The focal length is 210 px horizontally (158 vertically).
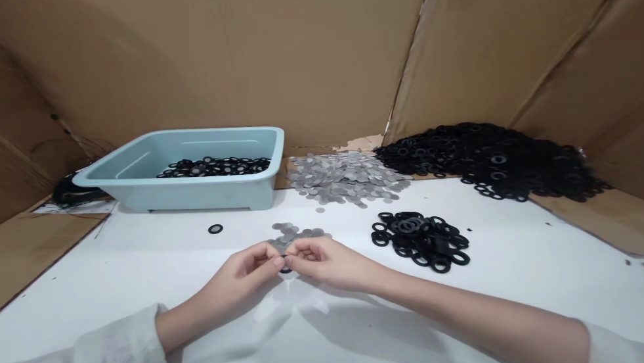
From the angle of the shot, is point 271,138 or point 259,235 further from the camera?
point 271,138

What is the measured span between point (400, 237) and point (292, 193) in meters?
0.220

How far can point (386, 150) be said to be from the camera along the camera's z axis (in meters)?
0.564

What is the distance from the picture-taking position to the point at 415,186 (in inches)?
18.65

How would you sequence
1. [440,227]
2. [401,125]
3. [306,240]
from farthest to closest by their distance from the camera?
[401,125]
[440,227]
[306,240]

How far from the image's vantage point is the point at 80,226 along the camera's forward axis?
0.321 meters

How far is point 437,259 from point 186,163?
0.551 meters

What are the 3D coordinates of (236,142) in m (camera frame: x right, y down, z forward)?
(-0.206, -0.124, 0.476)

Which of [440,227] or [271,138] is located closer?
[440,227]

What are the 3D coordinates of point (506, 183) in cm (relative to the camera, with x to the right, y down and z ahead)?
(36.5, 0.6, 47.6)

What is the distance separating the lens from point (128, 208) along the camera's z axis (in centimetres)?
35.9

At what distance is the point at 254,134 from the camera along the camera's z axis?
1.537 ft

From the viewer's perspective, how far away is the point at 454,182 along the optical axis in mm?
493

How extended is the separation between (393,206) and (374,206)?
36mm

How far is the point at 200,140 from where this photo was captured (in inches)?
18.05

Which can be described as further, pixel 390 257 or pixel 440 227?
pixel 440 227

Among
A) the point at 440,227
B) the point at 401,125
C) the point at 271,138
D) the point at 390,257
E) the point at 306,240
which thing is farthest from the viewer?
the point at 401,125

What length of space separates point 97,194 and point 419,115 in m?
0.743

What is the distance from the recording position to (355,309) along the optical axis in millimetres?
250

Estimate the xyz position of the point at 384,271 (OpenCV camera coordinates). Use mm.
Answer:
(58, 114, 212)

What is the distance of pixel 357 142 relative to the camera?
63.9 cm

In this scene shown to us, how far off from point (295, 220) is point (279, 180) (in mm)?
152

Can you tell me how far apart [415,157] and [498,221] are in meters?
0.234
